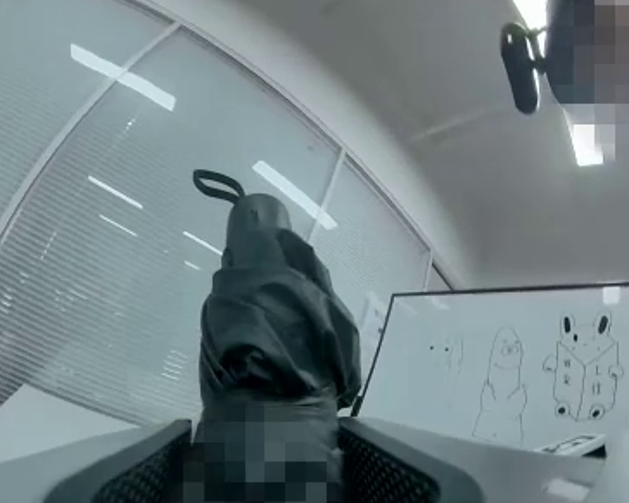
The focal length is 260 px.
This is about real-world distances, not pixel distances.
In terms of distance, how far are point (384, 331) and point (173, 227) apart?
1.150m

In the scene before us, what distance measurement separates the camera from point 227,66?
115.4cm

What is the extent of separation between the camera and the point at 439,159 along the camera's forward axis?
7.612 ft

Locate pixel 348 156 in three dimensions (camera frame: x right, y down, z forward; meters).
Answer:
(0.213, -0.581, 1.608)

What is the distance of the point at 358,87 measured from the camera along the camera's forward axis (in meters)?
1.844

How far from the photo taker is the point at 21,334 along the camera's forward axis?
1.569 feet

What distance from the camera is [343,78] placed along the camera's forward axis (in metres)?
1.742

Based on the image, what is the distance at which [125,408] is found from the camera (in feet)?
2.133

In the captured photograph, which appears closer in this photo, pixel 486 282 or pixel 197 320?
pixel 197 320

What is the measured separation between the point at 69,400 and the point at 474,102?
112.71 inches

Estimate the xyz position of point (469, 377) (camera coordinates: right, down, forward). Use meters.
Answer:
(0.630, 0.468, 0.912)

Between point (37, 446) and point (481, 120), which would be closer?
point (37, 446)

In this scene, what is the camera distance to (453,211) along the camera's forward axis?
2.598m

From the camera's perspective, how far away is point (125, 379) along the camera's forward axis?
675 millimetres

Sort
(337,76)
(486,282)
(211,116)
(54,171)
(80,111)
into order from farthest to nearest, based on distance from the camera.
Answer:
1. (486,282)
2. (337,76)
3. (211,116)
4. (80,111)
5. (54,171)

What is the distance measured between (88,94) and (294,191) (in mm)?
987

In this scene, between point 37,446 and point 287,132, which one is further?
point 287,132

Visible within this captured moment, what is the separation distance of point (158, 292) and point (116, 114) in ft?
2.361

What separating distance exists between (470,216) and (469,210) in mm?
96

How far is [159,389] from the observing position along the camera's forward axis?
74.6 centimetres

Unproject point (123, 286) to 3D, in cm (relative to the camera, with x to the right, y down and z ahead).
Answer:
(-64.6, 10.1, 73.5)

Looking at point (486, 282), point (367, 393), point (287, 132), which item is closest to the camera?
point (367, 393)

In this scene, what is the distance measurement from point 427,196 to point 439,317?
1377mm
